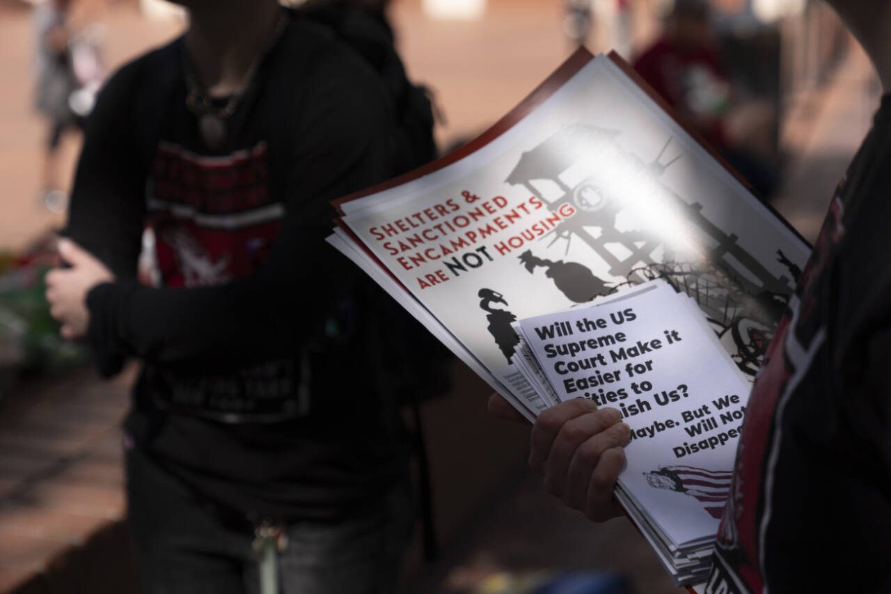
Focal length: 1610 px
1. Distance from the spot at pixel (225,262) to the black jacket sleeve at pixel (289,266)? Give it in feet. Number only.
0.4
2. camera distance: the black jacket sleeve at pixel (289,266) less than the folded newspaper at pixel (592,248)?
no
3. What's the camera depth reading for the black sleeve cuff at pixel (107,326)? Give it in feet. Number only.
5.7
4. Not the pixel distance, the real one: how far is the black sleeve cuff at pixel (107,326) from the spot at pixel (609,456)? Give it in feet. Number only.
2.3
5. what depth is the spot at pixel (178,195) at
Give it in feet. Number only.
5.8
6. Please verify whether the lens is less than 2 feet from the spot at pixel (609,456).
no
